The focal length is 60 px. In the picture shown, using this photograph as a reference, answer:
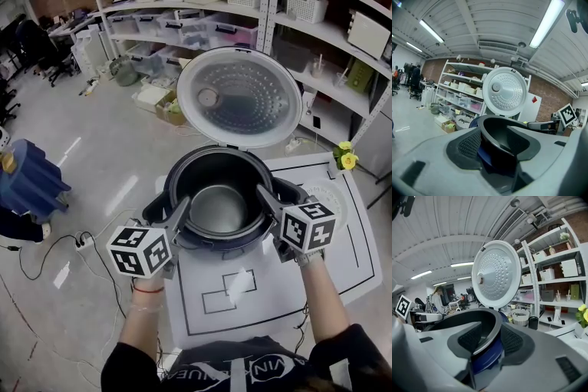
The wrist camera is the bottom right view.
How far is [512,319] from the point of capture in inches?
56.67

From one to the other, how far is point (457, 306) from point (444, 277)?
2.874m

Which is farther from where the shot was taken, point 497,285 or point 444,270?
point 444,270

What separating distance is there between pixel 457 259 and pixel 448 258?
0.438 metres

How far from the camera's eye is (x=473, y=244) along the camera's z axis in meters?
1.754

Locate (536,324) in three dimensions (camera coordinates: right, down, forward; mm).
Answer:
(1056, 699, 989)

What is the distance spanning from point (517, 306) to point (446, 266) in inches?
153.15

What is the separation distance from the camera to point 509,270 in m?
0.160

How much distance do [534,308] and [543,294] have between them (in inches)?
16.77

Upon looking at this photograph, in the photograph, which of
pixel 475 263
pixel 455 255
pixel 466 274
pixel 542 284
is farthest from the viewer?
pixel 466 274

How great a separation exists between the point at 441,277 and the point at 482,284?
520.2 cm

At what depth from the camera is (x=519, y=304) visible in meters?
1.536

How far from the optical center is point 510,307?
171.7 cm

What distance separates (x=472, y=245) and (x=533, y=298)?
2613 millimetres

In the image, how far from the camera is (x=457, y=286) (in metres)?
5.148

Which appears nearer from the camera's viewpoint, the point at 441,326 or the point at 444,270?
the point at 441,326

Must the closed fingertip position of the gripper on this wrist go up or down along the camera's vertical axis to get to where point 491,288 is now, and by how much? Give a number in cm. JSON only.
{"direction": "up", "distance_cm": 7.6}

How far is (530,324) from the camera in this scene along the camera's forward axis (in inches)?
41.75

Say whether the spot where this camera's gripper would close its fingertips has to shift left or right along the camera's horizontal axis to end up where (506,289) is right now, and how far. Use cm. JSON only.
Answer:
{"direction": "right", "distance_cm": 5.7}

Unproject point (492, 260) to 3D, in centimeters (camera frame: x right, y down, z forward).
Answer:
(0.8, -12.8, 20.5)

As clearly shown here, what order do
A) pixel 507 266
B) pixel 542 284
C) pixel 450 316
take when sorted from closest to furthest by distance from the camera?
pixel 507 266
pixel 450 316
pixel 542 284

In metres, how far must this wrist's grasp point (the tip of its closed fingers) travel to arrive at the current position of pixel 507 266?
0.160

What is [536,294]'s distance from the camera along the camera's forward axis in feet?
3.298

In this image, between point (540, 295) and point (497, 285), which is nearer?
point (497, 285)

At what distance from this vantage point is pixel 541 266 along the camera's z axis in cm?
113.7

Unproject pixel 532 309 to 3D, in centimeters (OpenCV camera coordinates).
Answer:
(100.9, 37.2, 116.8)

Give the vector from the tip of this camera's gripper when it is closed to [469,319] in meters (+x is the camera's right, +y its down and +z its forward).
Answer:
(-0.072, 0.043, 0.097)
